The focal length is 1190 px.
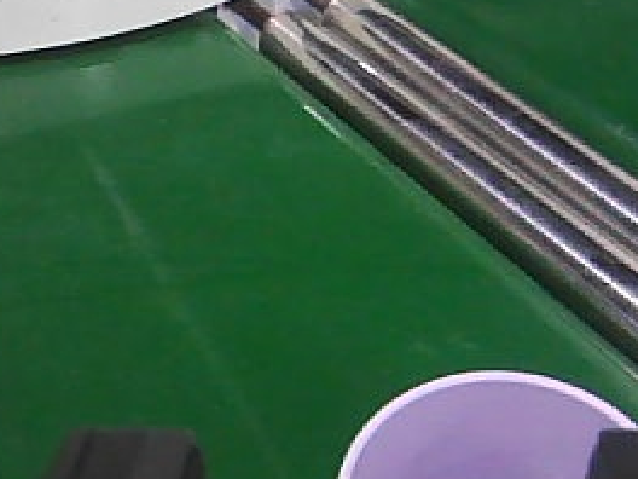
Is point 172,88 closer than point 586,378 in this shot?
No

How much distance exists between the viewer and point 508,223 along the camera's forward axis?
49.1 cm

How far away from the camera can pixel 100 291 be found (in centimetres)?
46.8

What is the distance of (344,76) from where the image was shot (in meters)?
0.577

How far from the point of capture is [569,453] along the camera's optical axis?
0.973ft

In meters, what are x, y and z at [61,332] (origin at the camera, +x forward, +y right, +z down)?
(0.452, -0.095, 0.034)

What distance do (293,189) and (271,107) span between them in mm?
62

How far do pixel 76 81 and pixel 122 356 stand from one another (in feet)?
0.600

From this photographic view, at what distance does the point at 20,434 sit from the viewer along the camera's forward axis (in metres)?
0.418

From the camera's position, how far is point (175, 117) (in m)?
0.552

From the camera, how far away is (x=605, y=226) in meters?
0.488

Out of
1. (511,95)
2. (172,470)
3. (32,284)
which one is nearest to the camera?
(172,470)

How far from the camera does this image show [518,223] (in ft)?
1.609

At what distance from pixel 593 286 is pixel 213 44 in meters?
0.240

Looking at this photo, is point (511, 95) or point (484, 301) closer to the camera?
point (484, 301)

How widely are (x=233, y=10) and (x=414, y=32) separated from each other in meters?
0.098

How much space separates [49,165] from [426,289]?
17.9 cm

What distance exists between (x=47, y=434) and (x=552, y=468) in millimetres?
191

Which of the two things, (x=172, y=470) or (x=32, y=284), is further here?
(x=32, y=284)

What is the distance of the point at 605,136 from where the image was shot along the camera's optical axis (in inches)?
21.01

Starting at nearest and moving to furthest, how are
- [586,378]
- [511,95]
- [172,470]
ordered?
[172,470] < [586,378] < [511,95]

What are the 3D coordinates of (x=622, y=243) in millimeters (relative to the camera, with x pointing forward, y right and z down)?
(480, 123, 1)

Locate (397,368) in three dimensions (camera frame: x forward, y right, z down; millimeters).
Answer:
(433, 28, 47)
